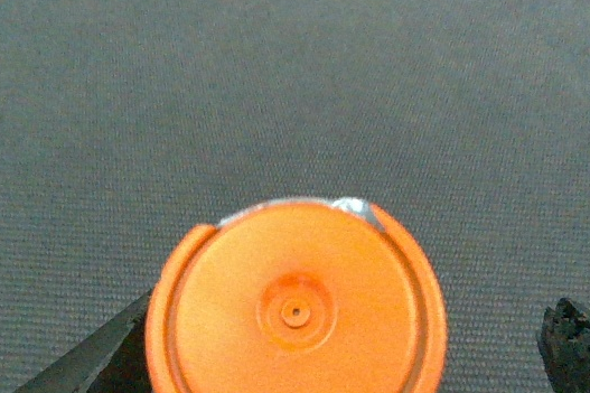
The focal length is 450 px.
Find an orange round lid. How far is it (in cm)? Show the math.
Pixel: (295, 333)
Edges: (147, 326), (445, 326)
Apparent size = 445 - 147 = 298 px
Physical size ≈ 4.7 cm
Depth = focal length × physical size / apparent size = 450 × 4.7 / 298 = 7.1 cm
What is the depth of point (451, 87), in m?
0.21
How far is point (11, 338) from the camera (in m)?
0.14
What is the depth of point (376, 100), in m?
0.20
